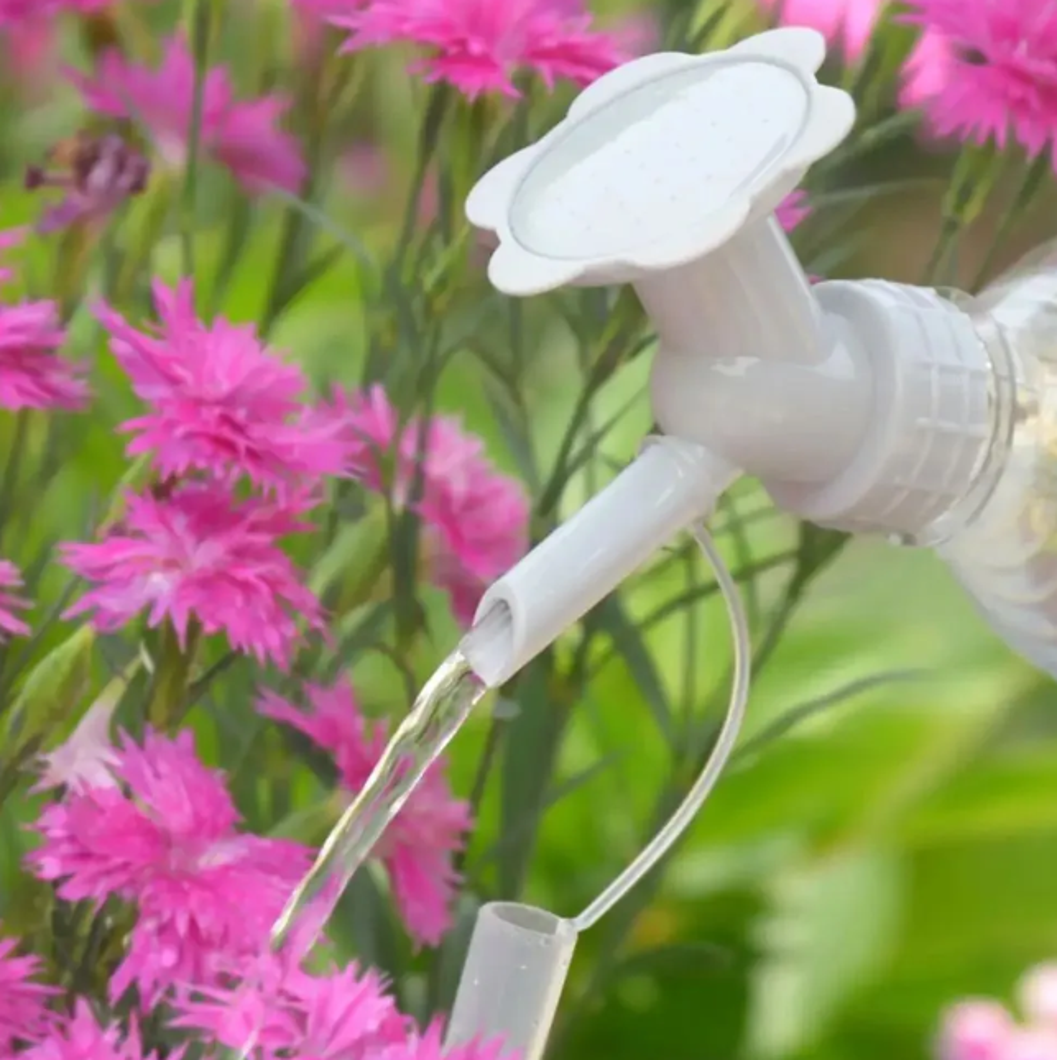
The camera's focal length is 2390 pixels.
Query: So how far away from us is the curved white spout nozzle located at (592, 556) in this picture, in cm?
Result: 29.8 cm.
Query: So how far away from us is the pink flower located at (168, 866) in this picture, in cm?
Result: 31.9 cm.
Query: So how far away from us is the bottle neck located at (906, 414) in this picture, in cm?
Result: 30.7 cm.
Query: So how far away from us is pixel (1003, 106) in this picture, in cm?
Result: 35.0 cm.
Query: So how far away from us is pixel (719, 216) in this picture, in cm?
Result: 27.7 cm.
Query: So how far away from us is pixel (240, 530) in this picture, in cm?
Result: 32.6 cm.
